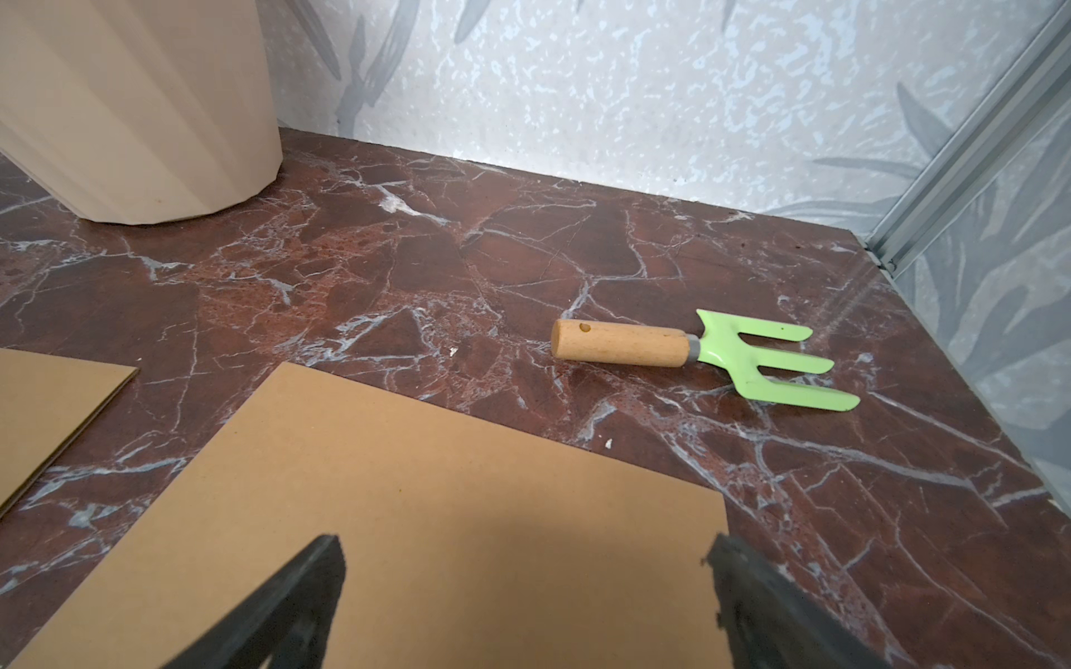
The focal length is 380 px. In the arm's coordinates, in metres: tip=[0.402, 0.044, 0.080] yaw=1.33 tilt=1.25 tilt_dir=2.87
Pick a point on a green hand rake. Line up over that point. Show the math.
Green hand rake: at (582, 340)
Where the gripper would land: (509, 615)
Offset right in the picture: about 0.035 m
Offset up in the picture: about 0.120 m
Picture right, in the arm's axes = (cos(yaw), sin(yaw)) = (cos(1.33), sin(1.33)) = (0.238, 0.971)
Picture up, in the arm's axes = (-sin(yaw), cos(yaw)) = (-0.971, 0.238)
Move = offset right * picture right + offset up * picture up = 0.035 * (0.238, 0.971) + 0.120 * (-0.971, 0.238) = (-0.108, 0.063) m
Goal = tip + move = (0.402, 0.044) + (-0.108, 0.063) = (0.294, 0.107) m
Length of the move = sqrt((-0.108)^2 + 0.063^2) = 0.125 m
Lined up before moving (within 0.02 m)? 0.125 >= 0.02, so no
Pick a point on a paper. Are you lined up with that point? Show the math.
Paper: at (522, 549)
Where the gripper would land: (509, 615)
Offset right in the picture: about 0.004 m
Offset up in the picture: about 0.023 m
Picture right, in the arm's axes = (cos(yaw), sin(yaw)) = (cos(1.33), sin(1.33)) = (0.238, 0.971)
Picture up, in the arm's axes = (-sin(yaw), cos(yaw)) = (-0.971, 0.238)
Move = offset right * picture right + offset up * picture up = 0.004 * (0.238, 0.971) + 0.023 * (-0.971, 0.238) = (-0.021, 0.009) m
Goal = tip + move = (0.402, 0.044) + (-0.021, 0.009) = (0.381, 0.053) m
Length of the move = sqrt((-0.021)^2 + 0.009^2) = 0.023 m
Lined up (within 0.02 m)? 0.023 >= 0.02, so no
